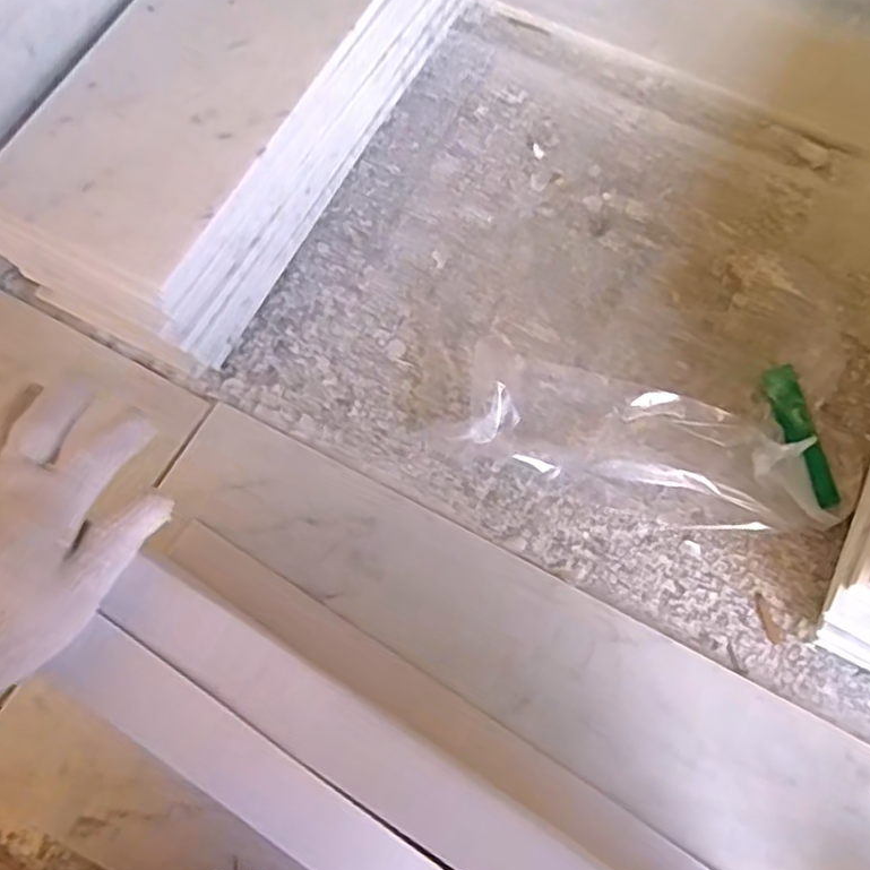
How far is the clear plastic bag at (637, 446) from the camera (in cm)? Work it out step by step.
Endpoints: (469, 400), (842, 518)
True span ~ 29.3 cm
Apparent span = sqrt((842 - 469)**2 + (518 - 400)**2) = 391 px
Focal length ~ 740 px
Distance from the camera = focal length * true span / apparent span = 740 * 29.3 / 391 = 55.5 cm
